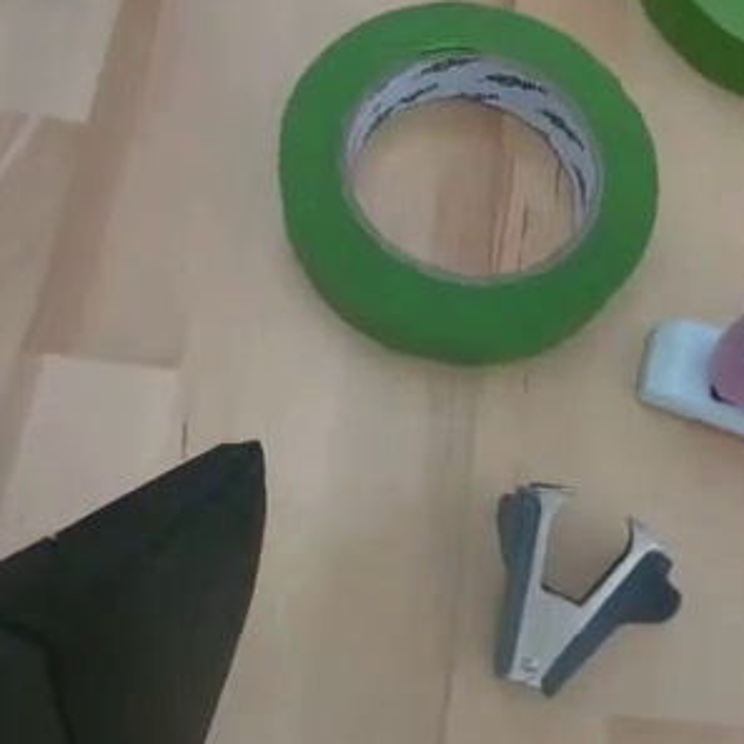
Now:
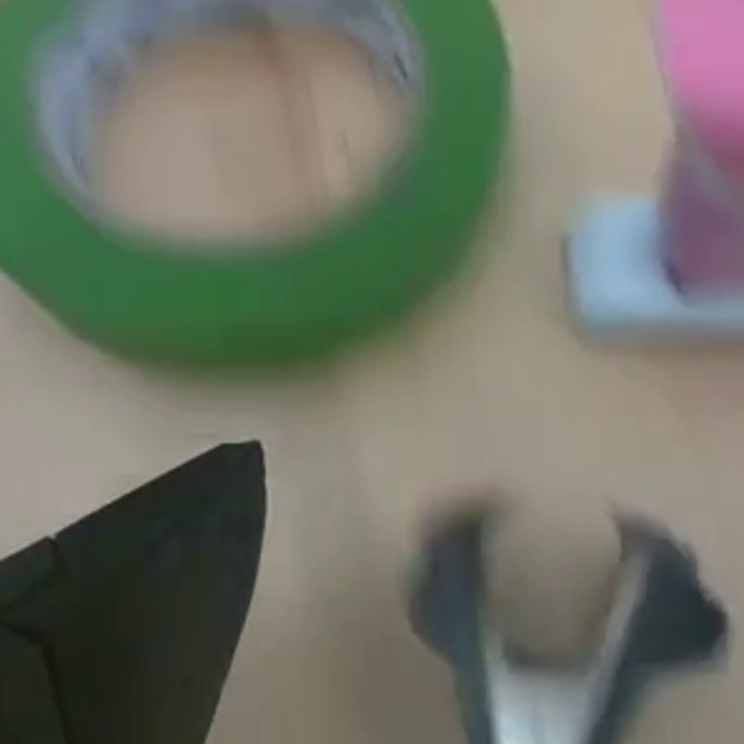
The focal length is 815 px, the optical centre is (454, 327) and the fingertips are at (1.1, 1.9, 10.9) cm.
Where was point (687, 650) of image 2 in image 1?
[651, 615]
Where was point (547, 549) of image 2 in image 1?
[579, 526]
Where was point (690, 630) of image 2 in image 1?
[654, 603]
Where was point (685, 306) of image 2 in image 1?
[714, 410]
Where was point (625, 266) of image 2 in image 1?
[685, 369]
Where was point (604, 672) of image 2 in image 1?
[592, 610]
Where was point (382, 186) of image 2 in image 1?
[545, 263]
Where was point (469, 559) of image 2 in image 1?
[535, 516]
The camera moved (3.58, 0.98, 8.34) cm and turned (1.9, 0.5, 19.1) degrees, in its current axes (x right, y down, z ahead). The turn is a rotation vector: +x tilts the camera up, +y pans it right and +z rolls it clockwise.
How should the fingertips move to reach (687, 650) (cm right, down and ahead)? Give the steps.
In image 1: (651, 615)
Lens distortion: small
Corrected for the turn = (651, 615) rotated by (-1.9, -0.5, -19.1) degrees = (734, 564)
Parallax in y = 564 − 650 = -86 px
Pixels from centre = 564 − 327 = 237 px
Depth = (focal length × move down − pixels from centre × move ahead) ÷ parallax = (815 × 0.98 − 237 × 8.34) ÷ (-86) = (798.7 − 1976.58) ÷ (-86) = -1177.88 ÷ (-86) = 13.7 cm
Right of the camera = (x − centre x) × depth ÷ focal length = (687 − 454) × 13.7 ÷ 815 = 3.9 cm
Down from the camera = (y − centre y) × depth ÷ focal length = (650 − 327) × 13.7 ÷ 815 = 5.4 cm
Offset = (right, down, depth) − fingertips = (3.9, 5.4, 13.7) − (1.1, 1.9, 10.9) = (2.8, 3.5, 2.8) cm
Between the fingers? no
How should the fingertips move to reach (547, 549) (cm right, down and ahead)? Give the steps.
In image 1: (579, 526)
Lens distortion: small
Corrected for the turn = (579, 526) rotated by (-1.9, -0.5, -19.1) degrees = (636, 503)
Parallax in x = 636 − 547 = 89 px
Pixels from centre = 636 − 454 = 182 px
Depth = (focal length × move right − pixels from centre × move ahead) ÷ parallax = (815 × 3.58 − 182 × 8.34) ÷ 89 = (2917.7 − 1517.88) ÷ 89 = 1399.82 ÷ 89 = 15.7 cm
Right of the camera = (x − centre x) × depth ÷ focal length = (547 − 454) × 15.7 ÷ 815 = 1.8 cm
Down from the camera = (y − centre y) × depth ÷ focal length = (549 − 327) × 15.7 ÷ 815 = 4.3 cm
Offset = (right, down, depth) − fingertips = (1.8, 4.3, 15.7) − (1.1, 1.9, 10.9) = (0.7, 2.4, 4.8) cm
Between the fingers? no
